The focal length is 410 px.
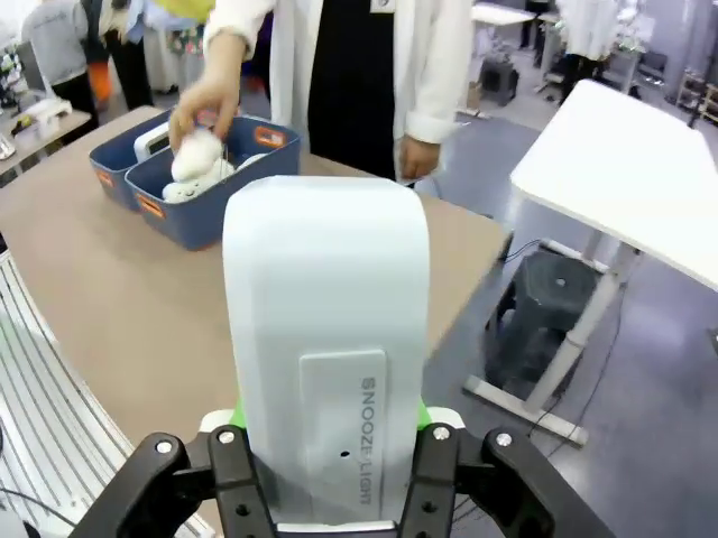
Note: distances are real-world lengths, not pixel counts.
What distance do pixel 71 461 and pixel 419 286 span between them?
0.653 meters

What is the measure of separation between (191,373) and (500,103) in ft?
11.498

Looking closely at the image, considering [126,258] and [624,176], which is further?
[624,176]

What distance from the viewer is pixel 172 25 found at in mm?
1700

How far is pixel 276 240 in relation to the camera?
81 mm

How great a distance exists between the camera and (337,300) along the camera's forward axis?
0.084m

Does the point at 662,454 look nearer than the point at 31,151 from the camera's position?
Yes

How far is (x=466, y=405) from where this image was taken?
4.269ft

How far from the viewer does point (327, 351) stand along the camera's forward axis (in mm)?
87

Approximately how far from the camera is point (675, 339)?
1456 millimetres

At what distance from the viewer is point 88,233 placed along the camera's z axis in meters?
0.640

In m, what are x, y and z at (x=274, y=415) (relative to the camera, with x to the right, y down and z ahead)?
(-0.020, 0.033, 0.091)

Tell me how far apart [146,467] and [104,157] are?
2.793 feet

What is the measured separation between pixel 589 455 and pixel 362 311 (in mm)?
1430

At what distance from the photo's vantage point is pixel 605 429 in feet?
3.908

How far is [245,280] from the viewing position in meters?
0.082

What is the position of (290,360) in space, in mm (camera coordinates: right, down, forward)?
(-15, 18, 87)

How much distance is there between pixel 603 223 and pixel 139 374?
79.2 cm

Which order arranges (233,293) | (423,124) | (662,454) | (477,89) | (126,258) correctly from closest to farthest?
(233,293), (126,258), (423,124), (662,454), (477,89)

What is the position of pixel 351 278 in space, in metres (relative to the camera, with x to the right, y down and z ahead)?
(-0.002, 0.000, 0.083)

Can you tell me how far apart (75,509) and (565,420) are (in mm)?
1402

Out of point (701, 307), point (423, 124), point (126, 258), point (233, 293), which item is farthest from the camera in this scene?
point (701, 307)

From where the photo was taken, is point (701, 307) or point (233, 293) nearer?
point (233, 293)
